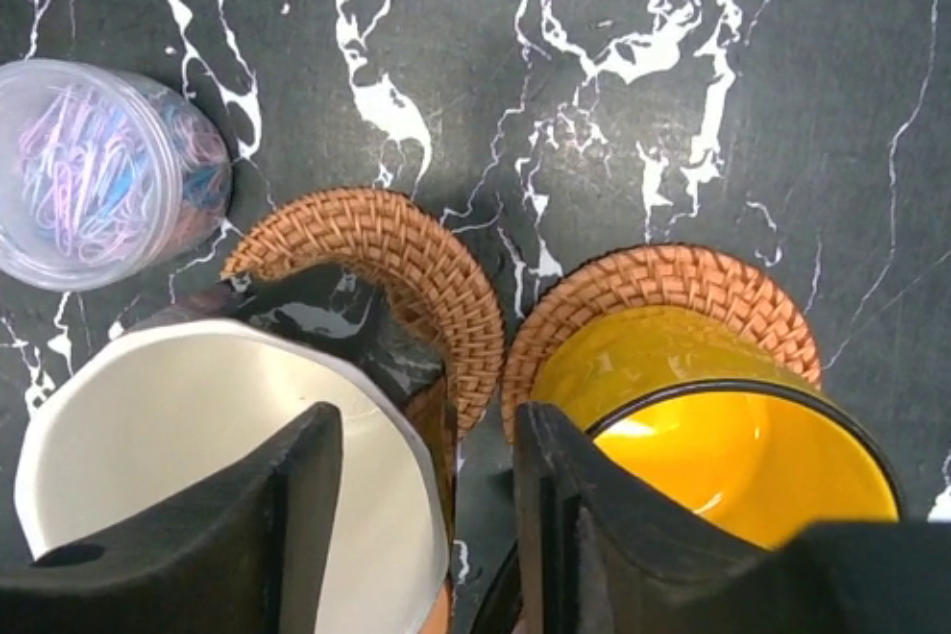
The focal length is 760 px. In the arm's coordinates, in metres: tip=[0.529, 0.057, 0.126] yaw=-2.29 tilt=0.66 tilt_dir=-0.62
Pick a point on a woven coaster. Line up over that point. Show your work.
Woven coaster: pixel (371, 231)
Spot straight below the gripper: (427, 415)
Error right in the image ≈ -0.028 m
Error up in the image ≈ 0.026 m
Image right, in the arm's axes = (cos(yaw), sin(yaw)) = (cos(-2.29), sin(-2.29)) = (-0.659, -0.752)
Image up, in the arm's axes = (-sin(yaw), cos(yaw)) = (0.752, -0.659)
Move = error right × image right + error up × image up = -0.028 × (-0.659, -0.752) + 0.026 × (0.752, -0.659) = (0.038, 0.004) m
Goal = tip + move = (0.529, 0.057) + (0.038, 0.004) = (0.567, 0.061) m
Length of the move = √(0.038² + 0.004²) = 0.038 m
Lined up before the move (within 0.02 m)? 0.038 ≥ 0.02, so no
